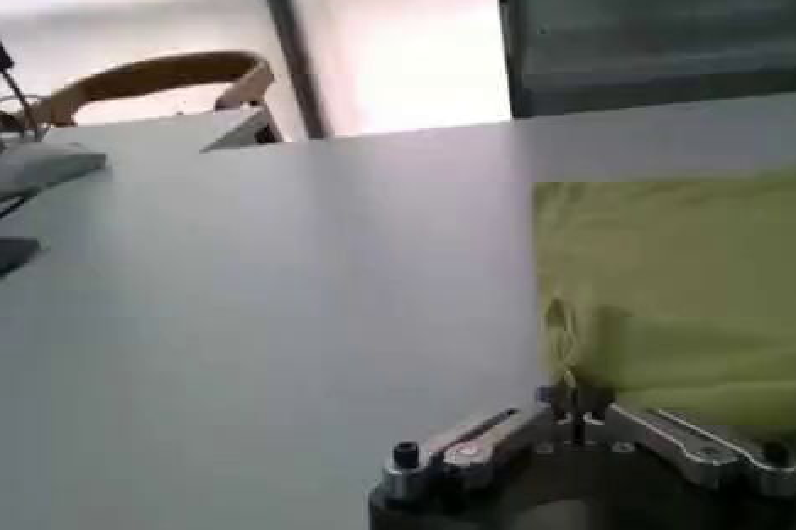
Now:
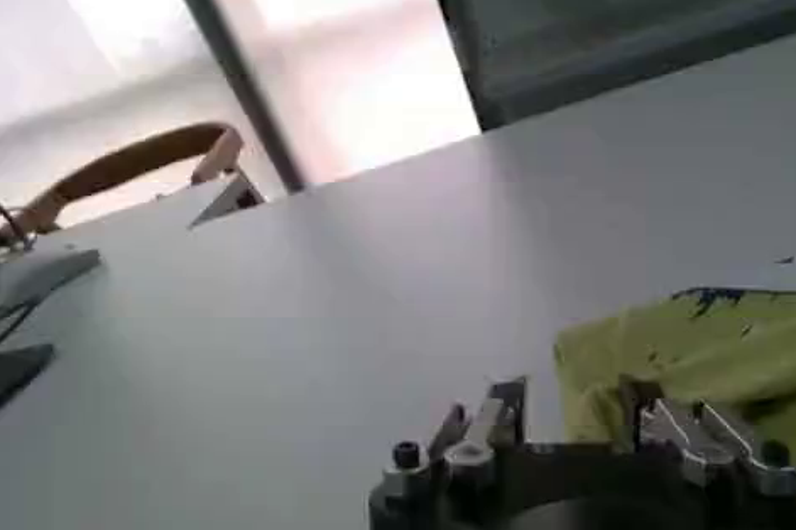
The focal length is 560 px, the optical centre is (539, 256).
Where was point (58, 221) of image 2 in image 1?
[74, 118]
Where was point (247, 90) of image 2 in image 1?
[288, 27]
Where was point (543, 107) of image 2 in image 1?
[578, 106]
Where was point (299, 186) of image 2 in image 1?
[321, 133]
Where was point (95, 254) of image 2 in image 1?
[102, 157]
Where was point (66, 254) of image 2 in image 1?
[72, 151]
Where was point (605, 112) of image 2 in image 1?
[643, 124]
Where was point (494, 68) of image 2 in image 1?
[537, 58]
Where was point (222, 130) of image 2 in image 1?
[255, 62]
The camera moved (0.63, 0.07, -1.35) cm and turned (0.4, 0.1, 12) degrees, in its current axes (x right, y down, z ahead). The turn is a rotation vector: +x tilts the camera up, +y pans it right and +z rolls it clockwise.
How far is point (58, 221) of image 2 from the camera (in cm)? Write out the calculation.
In image 1: (74, 118)
Lens distortion: small
With the camera's turn undone = (74, 118) rotated by (-0.4, -0.1, -12) degrees = (55, 222)
Shift in x = 55 - 58 = -3 px, too small to triangulate
Depth by eye ≈ 151.4 cm
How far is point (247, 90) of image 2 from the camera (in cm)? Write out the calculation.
In image 1: (288, 27)
Lens distortion: small
With the camera's turn undone = (288, 27) rotated by (-0.4, -0.1, -12) degrees = (246, 88)
Shift in y = 88 - 90 = -2 px, too small to triangulate
Depth by eye ≈ 163.4 cm
